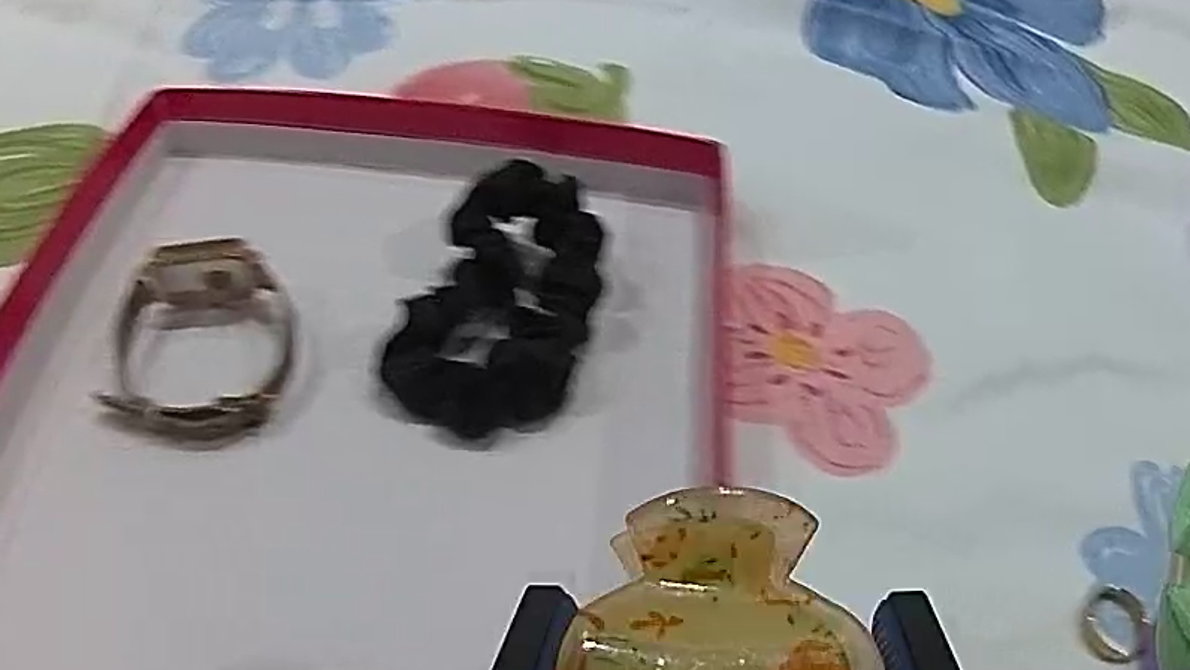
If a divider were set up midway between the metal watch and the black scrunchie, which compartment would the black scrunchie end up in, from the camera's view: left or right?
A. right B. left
A.
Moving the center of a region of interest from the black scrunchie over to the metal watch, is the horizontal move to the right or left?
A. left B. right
A.
